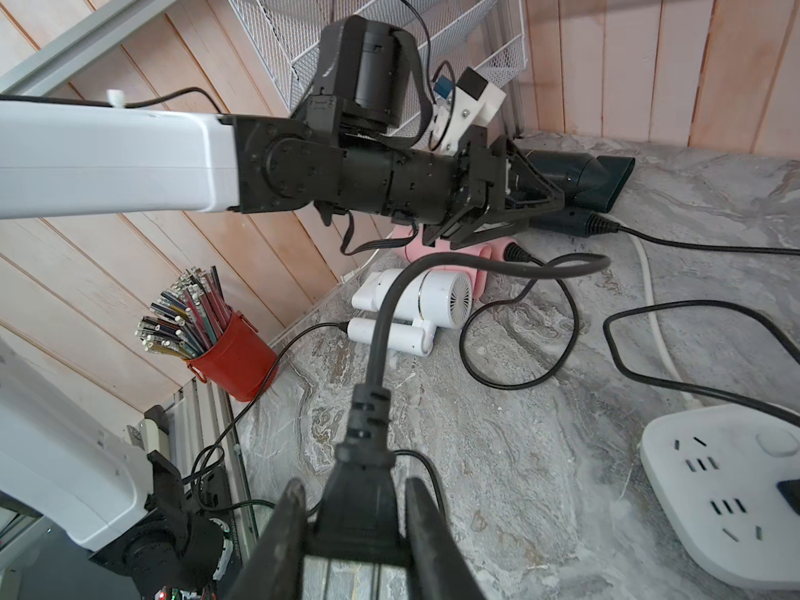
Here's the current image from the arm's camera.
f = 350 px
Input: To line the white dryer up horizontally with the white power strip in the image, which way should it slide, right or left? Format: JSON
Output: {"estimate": "right"}
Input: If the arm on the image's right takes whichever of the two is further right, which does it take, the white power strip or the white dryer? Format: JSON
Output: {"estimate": "the white power strip"}
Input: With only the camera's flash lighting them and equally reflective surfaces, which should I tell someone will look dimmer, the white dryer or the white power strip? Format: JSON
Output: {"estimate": "the white dryer"}
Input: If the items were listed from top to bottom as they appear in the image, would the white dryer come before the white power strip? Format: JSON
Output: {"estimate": "yes"}
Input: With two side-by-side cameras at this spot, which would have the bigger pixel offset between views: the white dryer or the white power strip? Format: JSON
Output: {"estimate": "the white power strip"}
